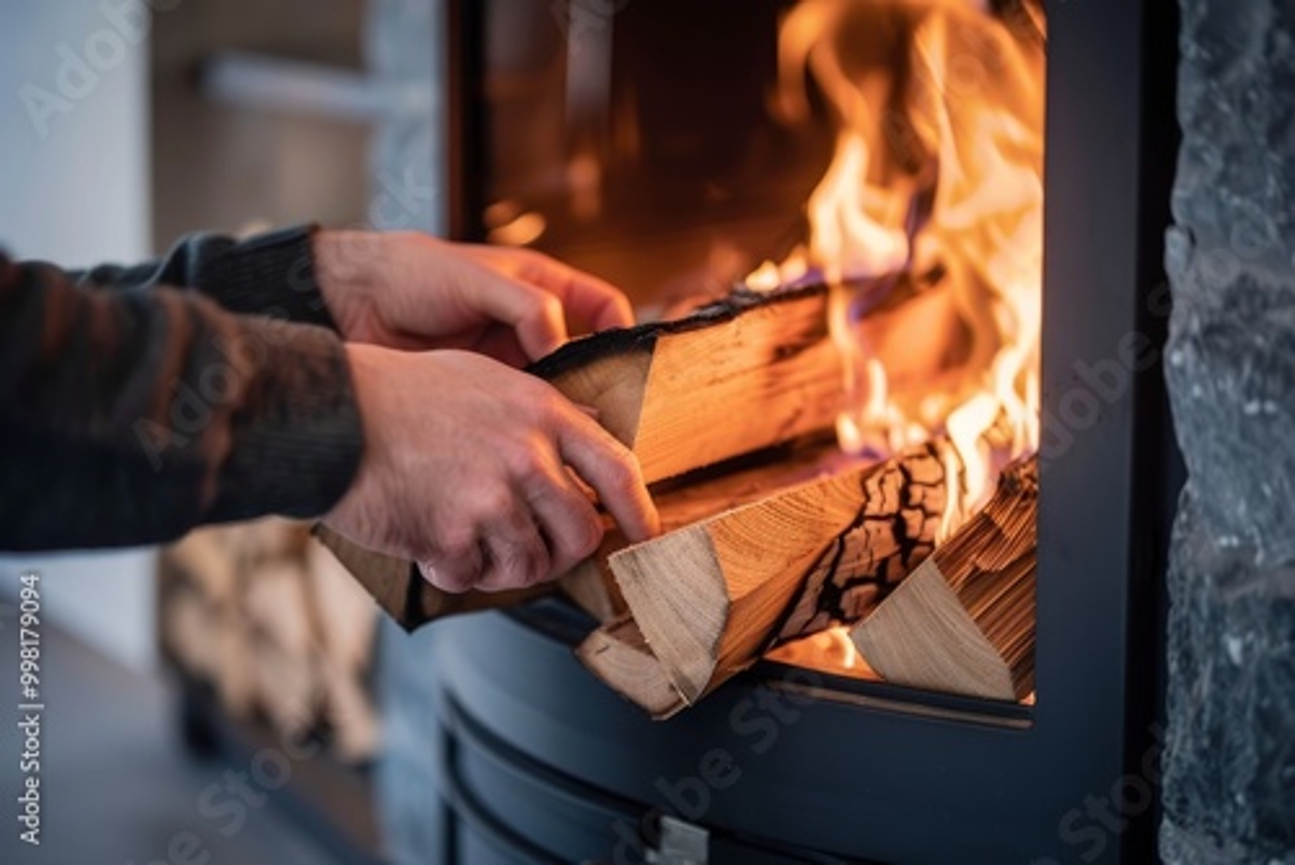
The camera sees the split firewood log at (773, 571) at a depth of one hundred twenty-eight centimetres.
